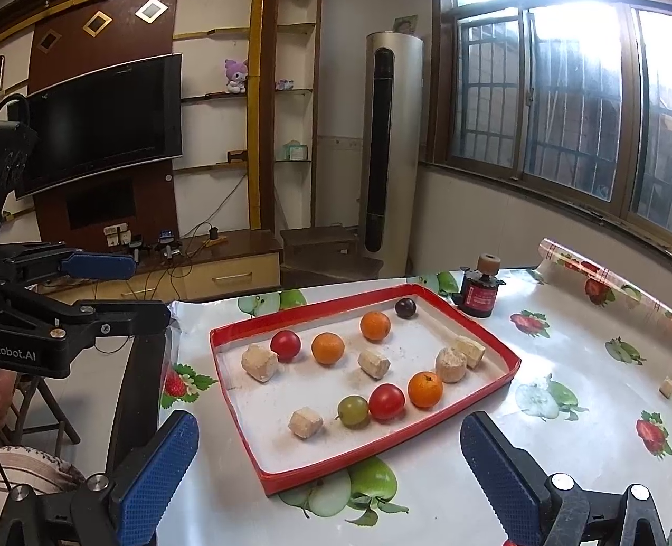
- Does the surface at (75, 368) appear deeper in the image than the surface at (448, 186)?
- No.
- What's the straight distance from the surface at (420, 199) over to the surface at (442, 424) in centimeters?
- 214 cm.
- depth check: the surface at (420, 199) beyond the surface at (554, 335)?
- Yes.
- Give the range difference of the surface at (73, 422) relative to the surface at (442, 424). (in centimeters)
- 73 cm.
- Tell me the distance from the camera to the surface at (382, 352). (in centimeters)
- 36 cm.
